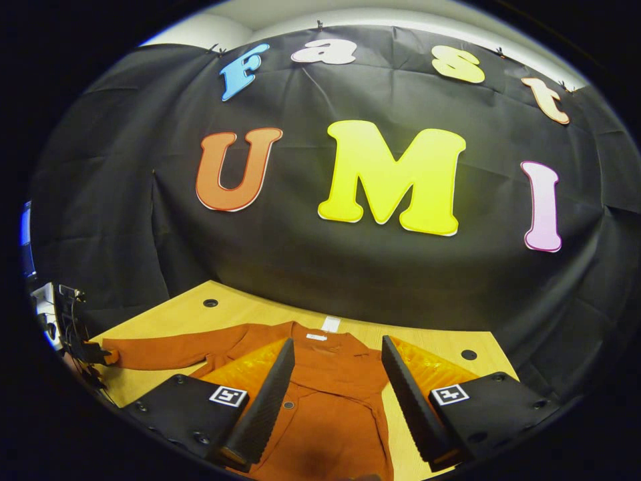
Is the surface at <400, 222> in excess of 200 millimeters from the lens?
yes

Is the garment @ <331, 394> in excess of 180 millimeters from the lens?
yes

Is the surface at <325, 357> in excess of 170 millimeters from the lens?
yes

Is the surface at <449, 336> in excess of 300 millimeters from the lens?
yes

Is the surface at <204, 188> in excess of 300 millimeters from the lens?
yes

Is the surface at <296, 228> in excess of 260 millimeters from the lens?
yes

